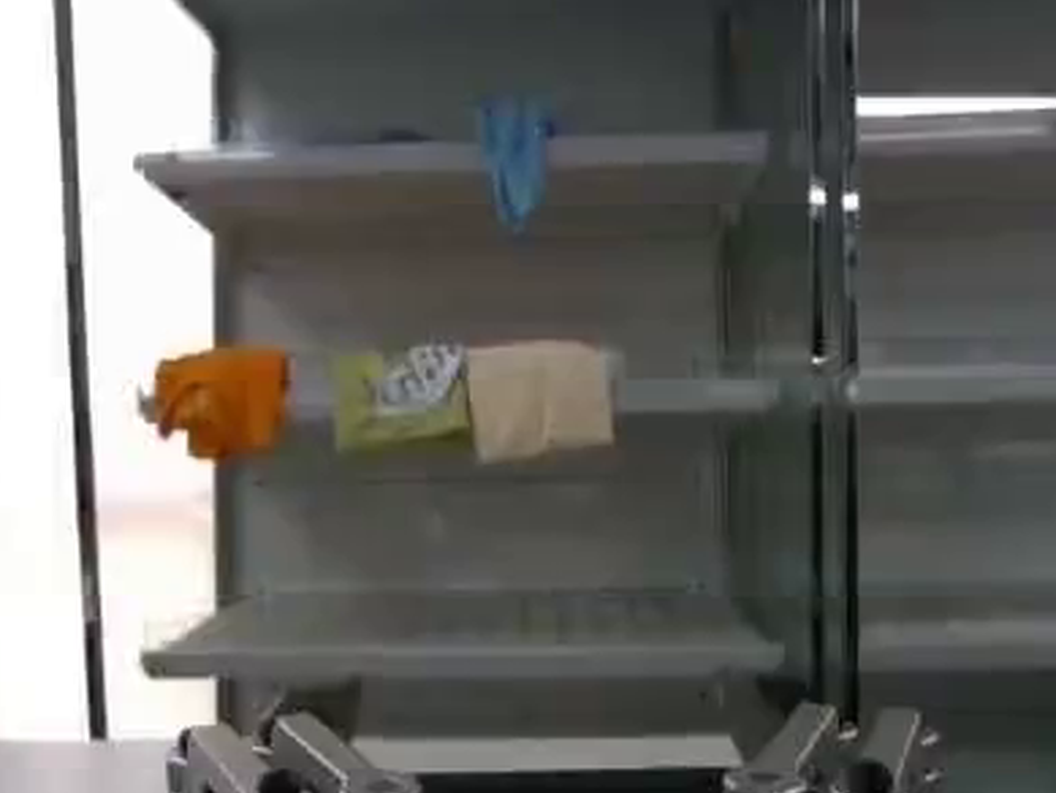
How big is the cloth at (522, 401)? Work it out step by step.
Real size ≈ 19.2 cm
Opposite edges: (470, 407), (610, 392)
Size in pixels = √((610 - 470)² + (407 - 392)²) = 141 px
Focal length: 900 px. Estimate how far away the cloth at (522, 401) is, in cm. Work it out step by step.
Distance = focal length × real size / size in pixels = 900 × 19.2 / 141 = 122.6 cm
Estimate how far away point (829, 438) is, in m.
1.118
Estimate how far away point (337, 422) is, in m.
1.234
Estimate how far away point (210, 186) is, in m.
1.306
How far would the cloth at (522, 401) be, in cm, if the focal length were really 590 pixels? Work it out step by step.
Distance = focal length × real size / size in pixels = 590 × 19.2 / 141 = 80.3 cm
